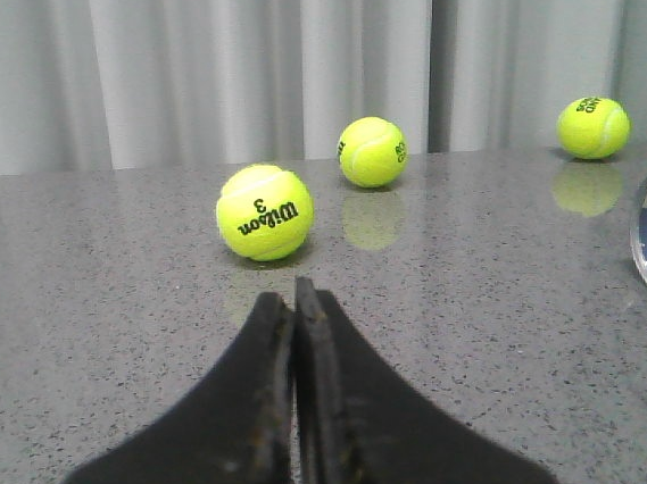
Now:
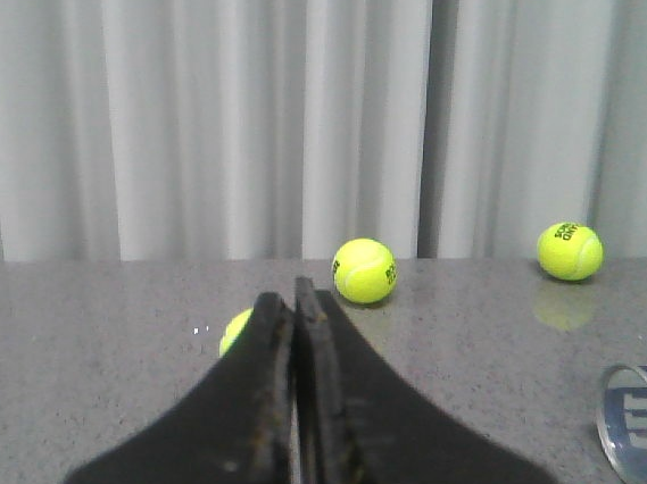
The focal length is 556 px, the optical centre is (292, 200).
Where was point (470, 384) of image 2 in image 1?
[492, 241]
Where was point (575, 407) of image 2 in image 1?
[611, 252]
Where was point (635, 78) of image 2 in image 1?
out of view
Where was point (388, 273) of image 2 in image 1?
[397, 149]
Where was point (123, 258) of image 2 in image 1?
[115, 166]
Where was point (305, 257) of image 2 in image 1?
[308, 156]
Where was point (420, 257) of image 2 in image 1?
[431, 151]
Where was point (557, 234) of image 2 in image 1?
[579, 108]
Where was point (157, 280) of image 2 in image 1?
[152, 182]
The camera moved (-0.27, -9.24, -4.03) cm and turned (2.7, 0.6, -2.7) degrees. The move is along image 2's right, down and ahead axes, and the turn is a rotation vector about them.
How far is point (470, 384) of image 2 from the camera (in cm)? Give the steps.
Same point in image 1: (492, 241)
Lens distortion: small
Corrected for the turn = (492, 241) rotated by (-2.7, -0.6, 2.7) degrees = (484, 277)
Parallax in y = 277 − 384 = -107 px
Pixels from centre = 277 − 200 = 77 px
Depth = (focal length × move down − pixels from centre × move ahead) / parallax = (556 × (-9.24) − 77 × (-4.03)) / (-107) = (-5137.44 − (-310.31)) / (-107) = -4827.13 / (-107) = 45.1 cm
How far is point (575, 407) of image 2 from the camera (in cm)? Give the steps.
Same point in image 1: (611, 252)
Lens distortion: small
Corrected for the turn = (611, 252) rotated by (-2.7, -0.6, 2.7) degrees = (602, 293)
Parallax in y = 293 − 407 = -114 px
Pixels from centre = 293 − 200 = 93 px
Depth = (focal length × move down − pixels from centre × move ahead) / parallax = (556 × (-9.24) − 93 × (-4.03)) / (-114) = (-5137.44 − (-374.79)) / (-114) = -4762.65 / (-114) = 41.8 cm
